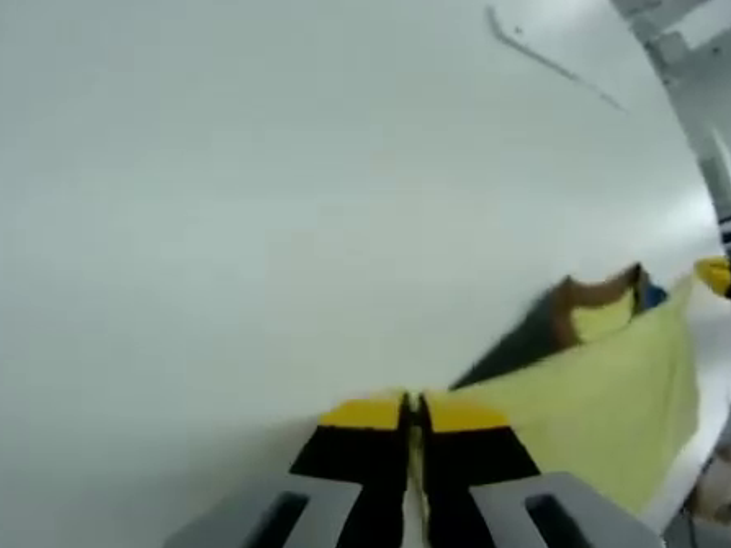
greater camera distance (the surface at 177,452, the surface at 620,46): The surface at 620,46.
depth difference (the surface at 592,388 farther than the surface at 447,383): 2.7 cm.
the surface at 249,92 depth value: 14.8 cm.
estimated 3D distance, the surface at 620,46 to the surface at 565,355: 71.3 cm.
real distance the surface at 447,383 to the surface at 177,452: 12.4 cm.
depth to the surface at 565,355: 17.7 cm.
